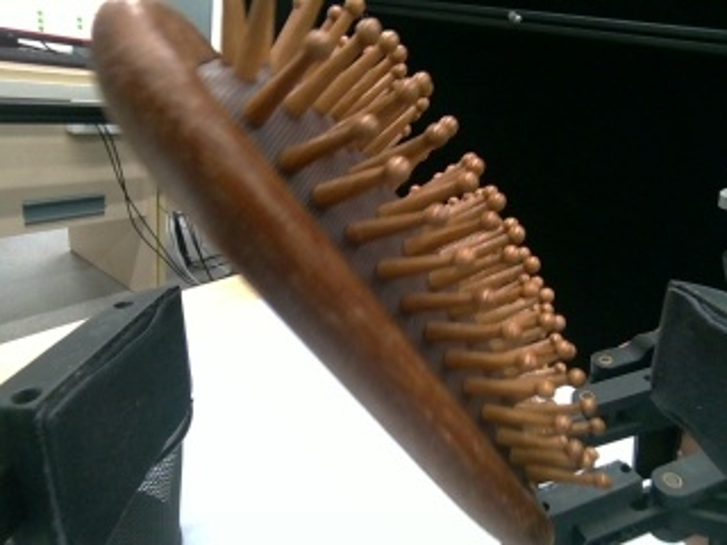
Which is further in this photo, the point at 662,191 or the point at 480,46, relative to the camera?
the point at 480,46

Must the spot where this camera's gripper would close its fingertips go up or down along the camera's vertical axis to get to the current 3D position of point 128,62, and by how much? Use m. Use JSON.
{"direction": "up", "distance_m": 0.029}

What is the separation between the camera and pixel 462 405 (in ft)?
0.25

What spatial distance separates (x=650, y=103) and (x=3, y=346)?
1114 millimetres

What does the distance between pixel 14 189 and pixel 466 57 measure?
118.5 cm

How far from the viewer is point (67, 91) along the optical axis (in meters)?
1.22

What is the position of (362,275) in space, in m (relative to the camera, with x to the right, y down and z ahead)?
(0.000, 0.000, 0.066)

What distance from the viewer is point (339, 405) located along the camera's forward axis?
1.358ft

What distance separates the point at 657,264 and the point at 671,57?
1.355ft

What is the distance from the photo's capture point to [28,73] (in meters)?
1.18

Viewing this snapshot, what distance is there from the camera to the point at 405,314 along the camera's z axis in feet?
0.23

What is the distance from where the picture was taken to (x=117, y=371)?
3.15 inches

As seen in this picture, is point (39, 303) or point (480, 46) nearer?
point (480, 46)

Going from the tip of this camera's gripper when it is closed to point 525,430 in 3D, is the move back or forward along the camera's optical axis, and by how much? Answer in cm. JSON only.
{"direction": "back", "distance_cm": 3.2}

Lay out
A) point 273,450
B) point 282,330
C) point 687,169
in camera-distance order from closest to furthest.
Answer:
point 273,450 < point 282,330 < point 687,169

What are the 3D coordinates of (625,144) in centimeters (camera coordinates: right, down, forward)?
(55.0, -26.9, 102.2)

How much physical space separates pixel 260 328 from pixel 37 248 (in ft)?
6.02

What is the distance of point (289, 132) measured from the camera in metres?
0.06

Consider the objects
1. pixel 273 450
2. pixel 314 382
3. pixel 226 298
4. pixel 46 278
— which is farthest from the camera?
pixel 46 278

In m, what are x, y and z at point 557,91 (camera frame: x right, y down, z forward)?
(0.429, -0.399, 1.079)

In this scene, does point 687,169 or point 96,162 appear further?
point 96,162

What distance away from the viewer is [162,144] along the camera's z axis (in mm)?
58

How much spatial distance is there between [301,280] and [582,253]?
120.5 cm

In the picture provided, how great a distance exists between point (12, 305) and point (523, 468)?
1849 mm

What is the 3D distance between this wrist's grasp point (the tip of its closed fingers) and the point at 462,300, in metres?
0.04

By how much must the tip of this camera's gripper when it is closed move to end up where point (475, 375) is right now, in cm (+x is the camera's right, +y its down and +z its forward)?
(0.7, 0.9, -3.7)

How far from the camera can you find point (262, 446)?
0.36 meters
